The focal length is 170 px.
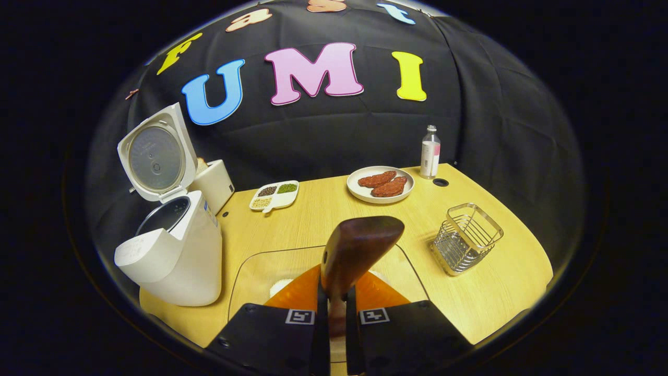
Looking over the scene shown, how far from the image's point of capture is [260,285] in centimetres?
24.7

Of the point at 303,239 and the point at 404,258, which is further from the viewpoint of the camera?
the point at 303,239

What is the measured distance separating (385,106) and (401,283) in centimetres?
71.9

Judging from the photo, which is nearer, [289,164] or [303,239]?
[303,239]

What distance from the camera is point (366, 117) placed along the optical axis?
62.7 cm

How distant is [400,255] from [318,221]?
21.6 centimetres

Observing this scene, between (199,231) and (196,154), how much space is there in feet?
1.829

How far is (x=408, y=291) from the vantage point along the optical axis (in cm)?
20.5

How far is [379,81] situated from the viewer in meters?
0.545

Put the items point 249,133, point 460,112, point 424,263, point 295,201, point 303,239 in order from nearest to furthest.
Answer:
point 424,263
point 303,239
point 295,201
point 249,133
point 460,112

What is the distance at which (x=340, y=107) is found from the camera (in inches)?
23.22

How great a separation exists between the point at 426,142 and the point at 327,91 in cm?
42.7

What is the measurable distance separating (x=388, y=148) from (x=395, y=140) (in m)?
0.057

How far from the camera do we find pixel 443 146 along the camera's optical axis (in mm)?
751

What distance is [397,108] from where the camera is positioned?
0.621 m

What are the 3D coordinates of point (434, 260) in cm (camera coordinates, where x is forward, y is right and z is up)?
(24.6, 18.9, -14.3)

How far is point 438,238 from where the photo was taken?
25.6 cm

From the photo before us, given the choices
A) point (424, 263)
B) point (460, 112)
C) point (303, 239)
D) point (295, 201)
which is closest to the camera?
point (424, 263)

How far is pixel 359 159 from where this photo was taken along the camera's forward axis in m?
0.721

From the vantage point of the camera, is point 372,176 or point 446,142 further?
point 446,142

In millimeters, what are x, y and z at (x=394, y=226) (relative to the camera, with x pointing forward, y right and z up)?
(69, 27, -17)

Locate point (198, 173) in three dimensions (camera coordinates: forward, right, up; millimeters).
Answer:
(400, -434, 69)

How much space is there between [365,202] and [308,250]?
0.214 metres
